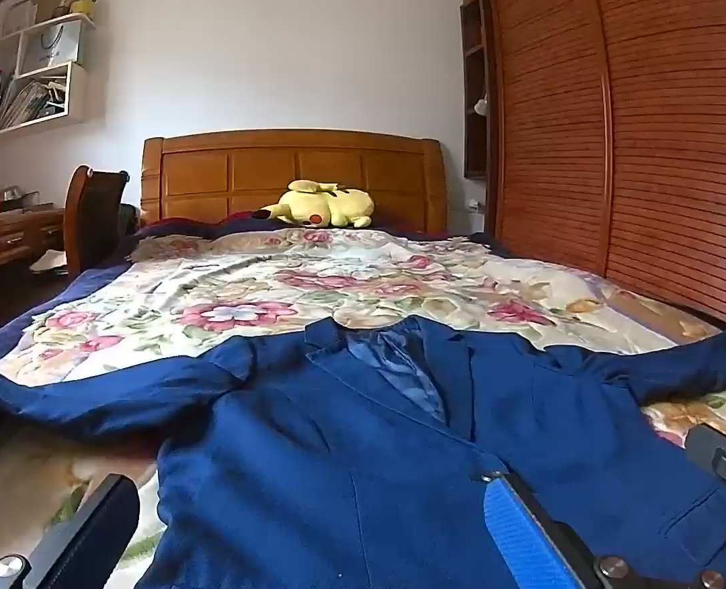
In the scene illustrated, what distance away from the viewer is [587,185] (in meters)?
1.172

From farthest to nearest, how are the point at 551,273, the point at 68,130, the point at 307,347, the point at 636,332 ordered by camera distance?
the point at 68,130, the point at 551,273, the point at 636,332, the point at 307,347

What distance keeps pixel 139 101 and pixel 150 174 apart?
0.421 meters

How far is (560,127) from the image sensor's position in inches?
50.02

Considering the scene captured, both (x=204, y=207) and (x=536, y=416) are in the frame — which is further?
(x=204, y=207)

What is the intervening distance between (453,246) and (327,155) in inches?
28.30

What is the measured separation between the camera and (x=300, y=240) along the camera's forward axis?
4.948 feet

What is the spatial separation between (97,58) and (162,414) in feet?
7.026

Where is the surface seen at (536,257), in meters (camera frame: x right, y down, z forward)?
(0.657, -0.157, 1.475)

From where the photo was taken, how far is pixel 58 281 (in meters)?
1.112

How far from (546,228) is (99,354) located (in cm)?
143.3

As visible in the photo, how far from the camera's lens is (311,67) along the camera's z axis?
1819 millimetres

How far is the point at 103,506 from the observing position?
0.239 feet

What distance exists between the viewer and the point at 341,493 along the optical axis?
0.245 m

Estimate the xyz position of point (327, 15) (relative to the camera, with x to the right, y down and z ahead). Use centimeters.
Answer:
(-12.3, -144.2, 177.1)

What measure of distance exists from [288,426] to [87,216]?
3.746ft

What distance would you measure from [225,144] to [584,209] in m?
1.482

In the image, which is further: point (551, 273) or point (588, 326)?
point (551, 273)

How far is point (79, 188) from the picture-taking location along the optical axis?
3.184 feet

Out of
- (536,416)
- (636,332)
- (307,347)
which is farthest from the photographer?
(636,332)

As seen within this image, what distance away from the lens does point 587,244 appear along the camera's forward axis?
3.925ft

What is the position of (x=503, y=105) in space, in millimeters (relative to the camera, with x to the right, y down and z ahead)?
(621, -835, 1600)

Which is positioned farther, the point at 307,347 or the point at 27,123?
the point at 27,123
